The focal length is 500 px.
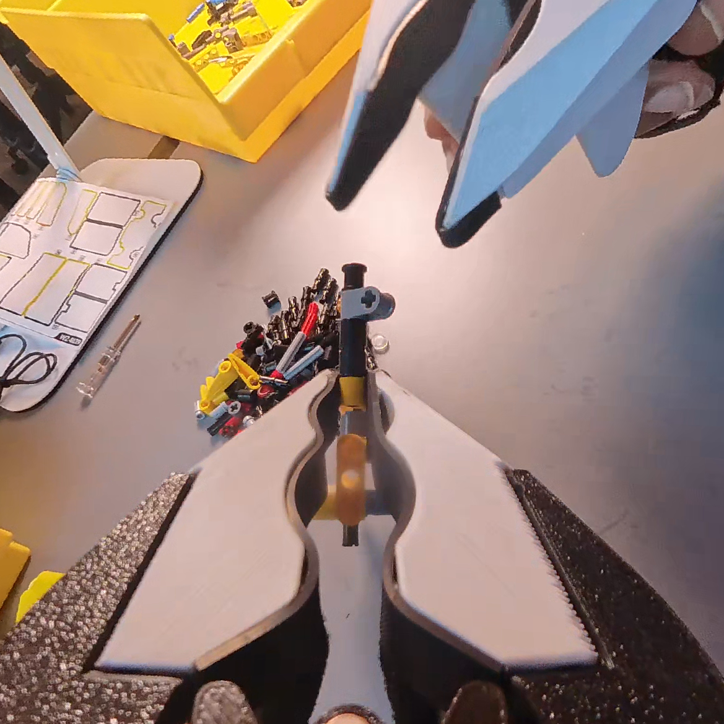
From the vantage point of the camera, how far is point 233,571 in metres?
0.072

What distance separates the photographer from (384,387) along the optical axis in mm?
124

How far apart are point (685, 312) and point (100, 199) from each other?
39.8 centimetres

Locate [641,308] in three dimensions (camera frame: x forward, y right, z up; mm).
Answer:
(211, 116, 20)

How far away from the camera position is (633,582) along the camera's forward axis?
7.1 centimetres

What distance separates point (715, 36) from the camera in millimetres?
144

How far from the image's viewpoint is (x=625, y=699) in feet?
0.180

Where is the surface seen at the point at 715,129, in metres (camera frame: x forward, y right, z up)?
(0.247, 0.164, 0.104)

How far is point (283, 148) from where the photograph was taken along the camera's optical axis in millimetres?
378

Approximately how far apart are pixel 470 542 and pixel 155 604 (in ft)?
0.160

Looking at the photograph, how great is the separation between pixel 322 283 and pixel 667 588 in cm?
21.3

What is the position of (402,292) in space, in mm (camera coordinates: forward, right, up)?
(264, 21, 33)

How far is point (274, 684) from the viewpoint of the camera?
0.066 meters

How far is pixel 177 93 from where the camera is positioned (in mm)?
360

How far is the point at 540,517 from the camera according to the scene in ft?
0.274
